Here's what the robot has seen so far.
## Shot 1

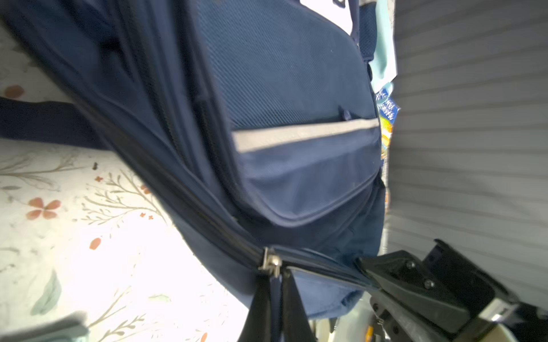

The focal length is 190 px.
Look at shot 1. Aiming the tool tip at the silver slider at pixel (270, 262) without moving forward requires 0.0 inches to the left and 0.8 inches up.
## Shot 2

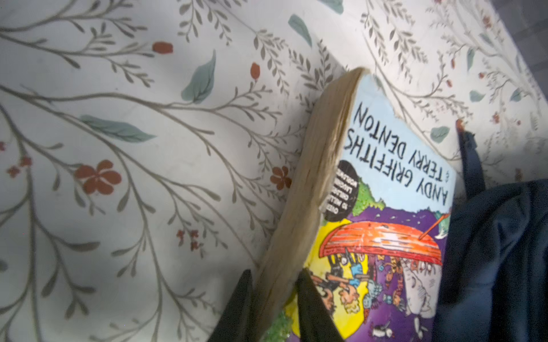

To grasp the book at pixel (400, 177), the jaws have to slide right.
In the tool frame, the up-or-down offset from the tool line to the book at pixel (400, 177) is 1.0 inches up.
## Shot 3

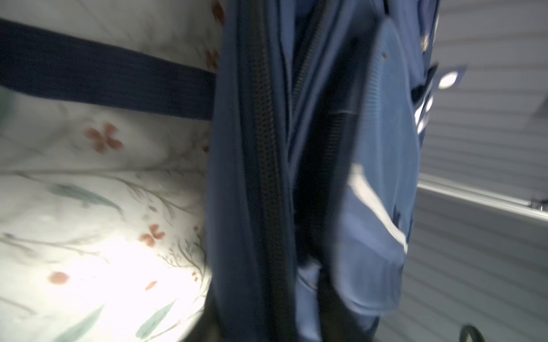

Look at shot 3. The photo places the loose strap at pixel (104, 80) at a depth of 3.5 inches.
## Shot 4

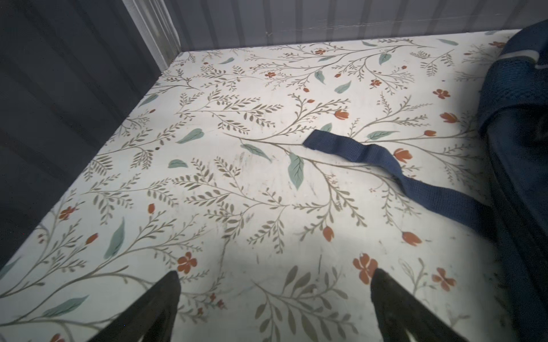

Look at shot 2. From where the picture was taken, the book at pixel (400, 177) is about 5.1 inches away.
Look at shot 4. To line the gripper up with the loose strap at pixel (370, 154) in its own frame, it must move 1.0 inches up.
